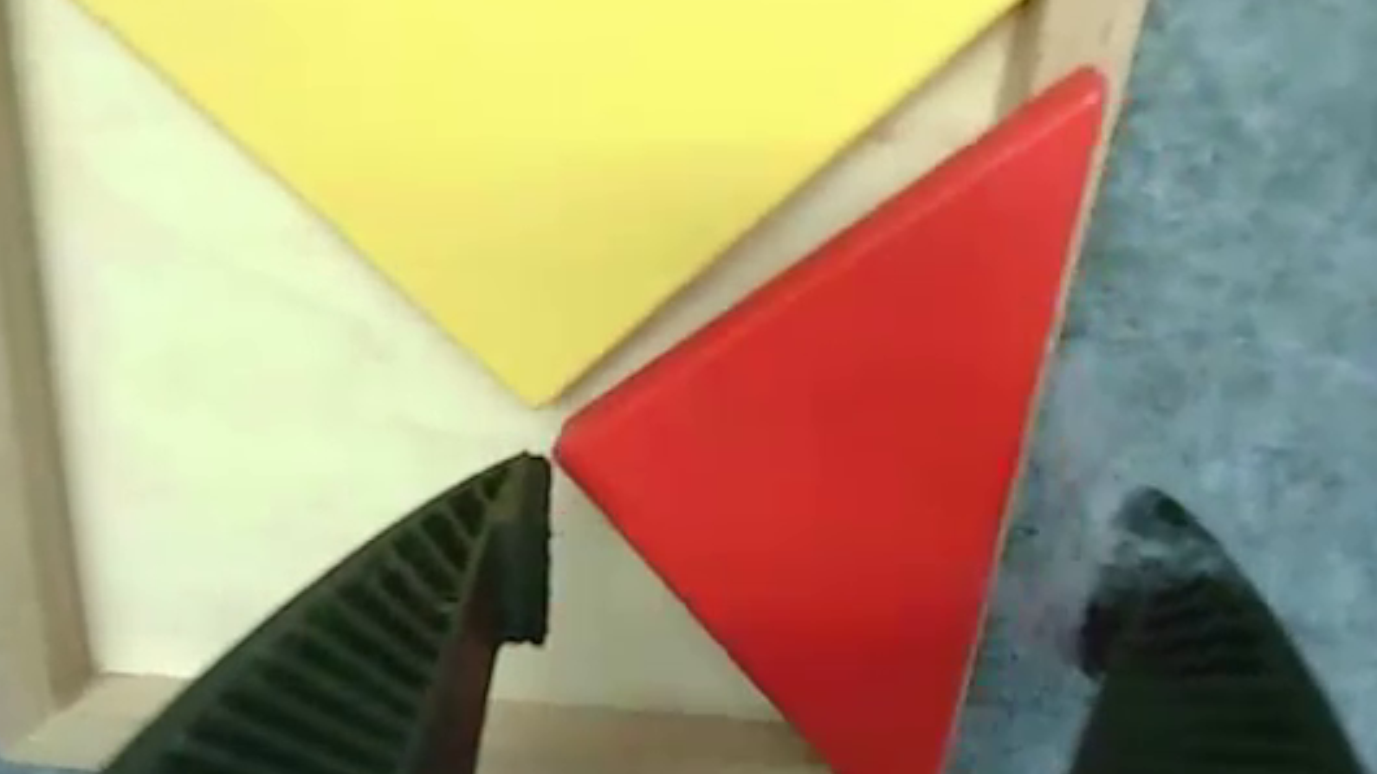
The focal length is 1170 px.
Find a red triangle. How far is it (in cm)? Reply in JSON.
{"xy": [806, 466], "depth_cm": 12.3}
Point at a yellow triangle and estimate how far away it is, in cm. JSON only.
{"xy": [541, 128], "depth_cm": 11.5}
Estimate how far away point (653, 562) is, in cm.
12.8
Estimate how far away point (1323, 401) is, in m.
0.136
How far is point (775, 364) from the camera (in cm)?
11.8
